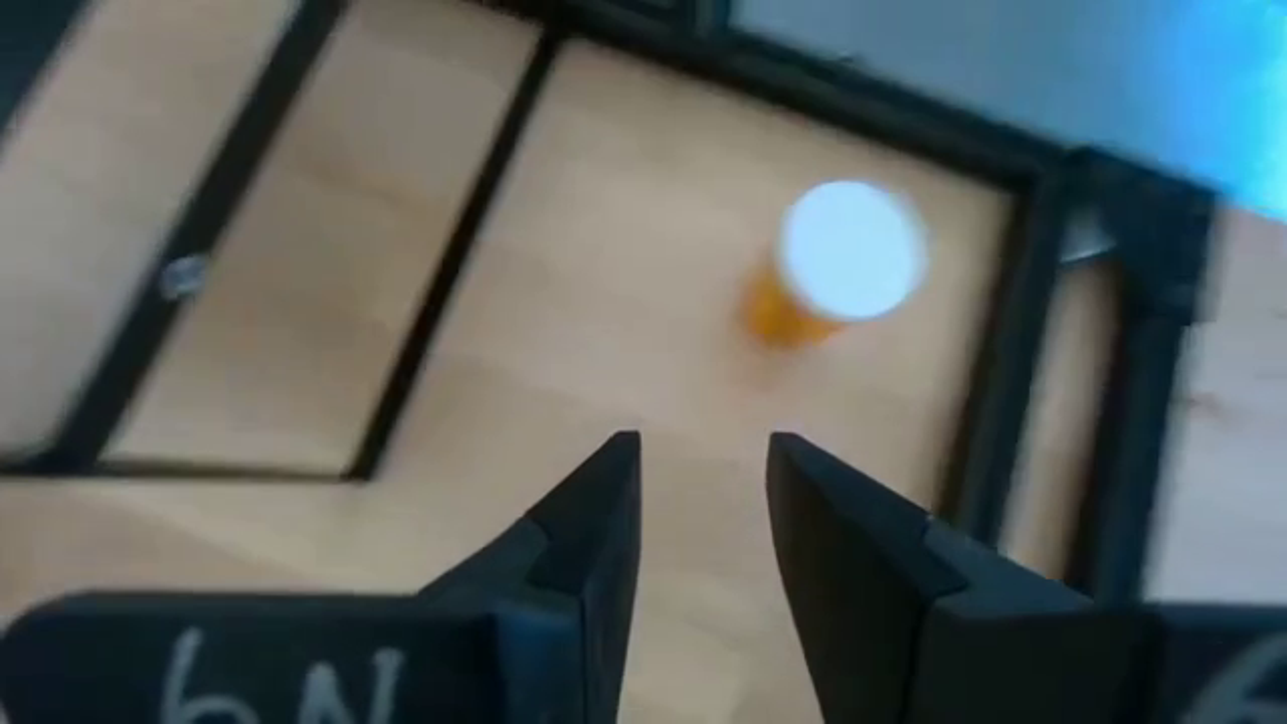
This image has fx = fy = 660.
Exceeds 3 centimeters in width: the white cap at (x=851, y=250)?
yes

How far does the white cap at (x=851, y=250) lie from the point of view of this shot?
20.4 centimeters, roughly.

